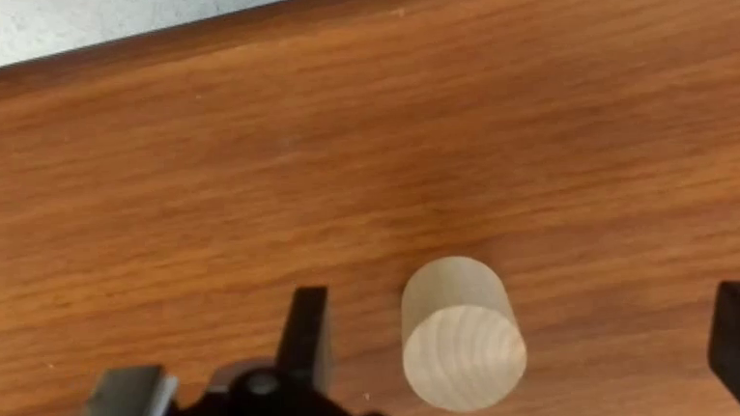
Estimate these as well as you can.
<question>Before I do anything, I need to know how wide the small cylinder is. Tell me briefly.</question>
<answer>About 0.027 meters, judging by the image.</answer>
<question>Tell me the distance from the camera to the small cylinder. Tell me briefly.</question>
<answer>0.158 meters or so.</answer>
